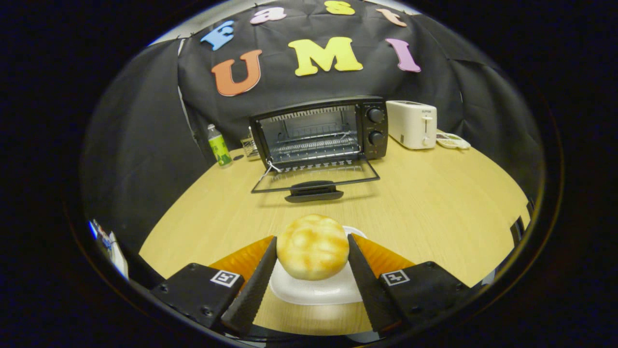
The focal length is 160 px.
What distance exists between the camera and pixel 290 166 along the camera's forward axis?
400 mm

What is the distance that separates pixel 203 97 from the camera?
627mm

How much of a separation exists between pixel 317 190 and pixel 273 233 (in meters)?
0.121

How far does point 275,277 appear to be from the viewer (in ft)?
0.553

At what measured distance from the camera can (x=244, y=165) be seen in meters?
0.549

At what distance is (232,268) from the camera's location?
0.261 ft

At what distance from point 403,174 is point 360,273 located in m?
0.317

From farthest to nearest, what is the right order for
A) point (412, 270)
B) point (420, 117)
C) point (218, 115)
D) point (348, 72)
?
point (218, 115)
point (348, 72)
point (420, 117)
point (412, 270)

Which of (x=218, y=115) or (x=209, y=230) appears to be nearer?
(x=209, y=230)

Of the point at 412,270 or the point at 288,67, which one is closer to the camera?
the point at 412,270

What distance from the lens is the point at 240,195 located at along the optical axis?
1.202 ft

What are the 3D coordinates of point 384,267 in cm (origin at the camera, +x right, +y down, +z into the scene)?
(4.7, 6.5, 8.1)

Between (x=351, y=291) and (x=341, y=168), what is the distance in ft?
1.048

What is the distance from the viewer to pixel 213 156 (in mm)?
853

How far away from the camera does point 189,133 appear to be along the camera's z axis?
69.8 cm

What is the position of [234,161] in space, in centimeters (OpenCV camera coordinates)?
(-33.1, -9.3, 61.0)

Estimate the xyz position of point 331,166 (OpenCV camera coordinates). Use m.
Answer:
(0.050, -0.044, 0.415)

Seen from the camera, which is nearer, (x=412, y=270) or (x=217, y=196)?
(x=412, y=270)

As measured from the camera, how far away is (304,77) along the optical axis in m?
0.605

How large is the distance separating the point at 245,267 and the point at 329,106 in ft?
1.156

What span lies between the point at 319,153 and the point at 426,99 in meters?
0.779

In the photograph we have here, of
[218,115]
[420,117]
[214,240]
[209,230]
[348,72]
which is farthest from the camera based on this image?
[218,115]

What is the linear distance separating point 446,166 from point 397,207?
251 millimetres
